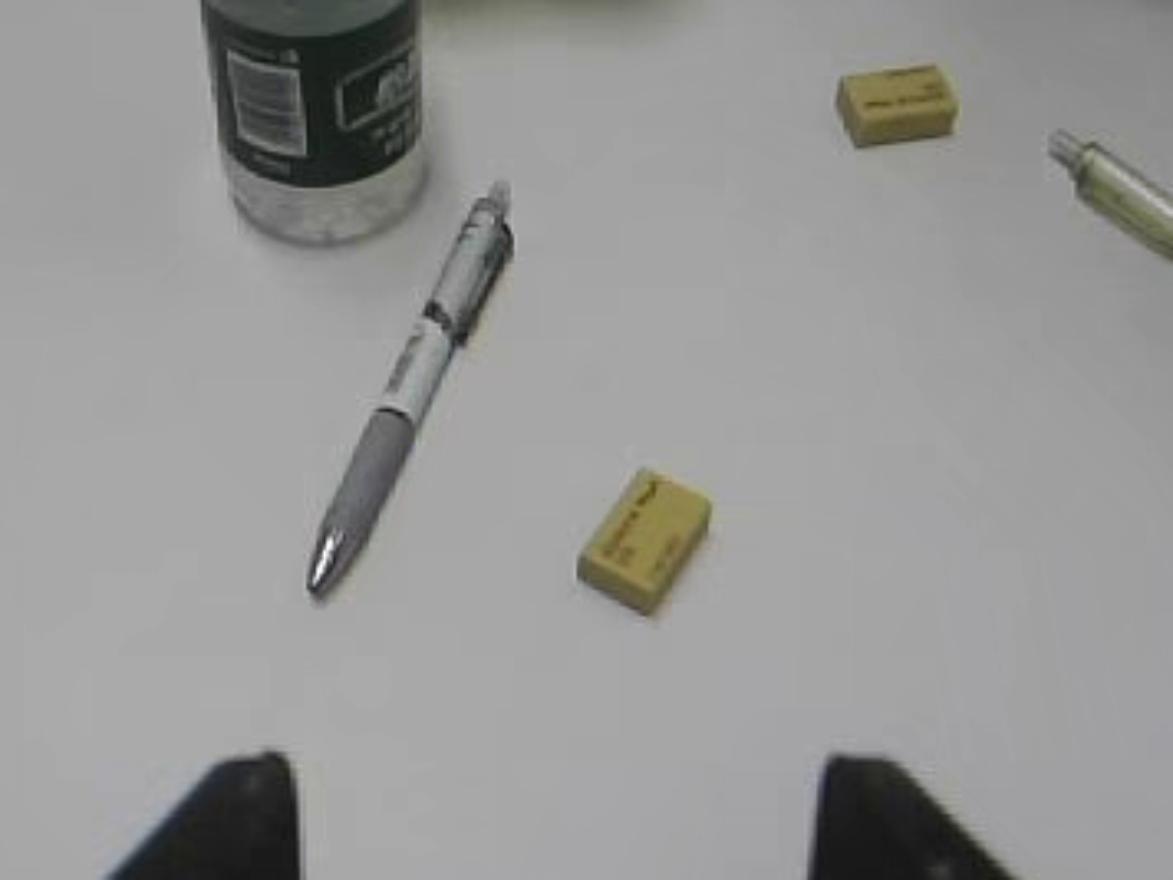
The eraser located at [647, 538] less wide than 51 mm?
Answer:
yes
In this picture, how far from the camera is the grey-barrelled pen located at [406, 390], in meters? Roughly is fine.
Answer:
0.43 m
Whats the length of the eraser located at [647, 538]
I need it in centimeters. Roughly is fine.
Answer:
3 cm
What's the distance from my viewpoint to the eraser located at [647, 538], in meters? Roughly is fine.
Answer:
0.40 m
